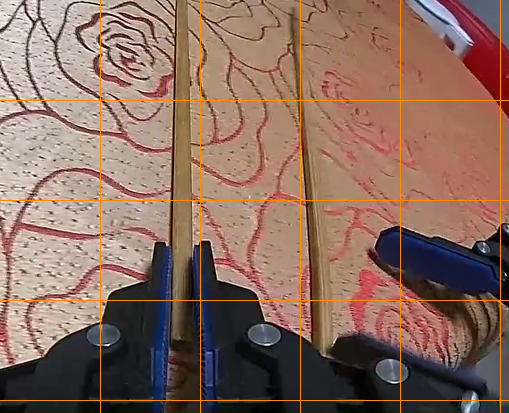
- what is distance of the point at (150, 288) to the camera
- 9.7 cm
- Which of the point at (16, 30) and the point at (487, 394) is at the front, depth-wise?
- The point at (487, 394)
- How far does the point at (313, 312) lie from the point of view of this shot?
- 14.9 cm
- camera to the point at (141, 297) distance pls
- 9.3 cm
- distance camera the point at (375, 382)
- 7.3 cm
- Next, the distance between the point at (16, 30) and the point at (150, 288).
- 14.7 cm
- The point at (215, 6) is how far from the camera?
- 24.9 cm
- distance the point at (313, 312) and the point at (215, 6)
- 20.3 cm
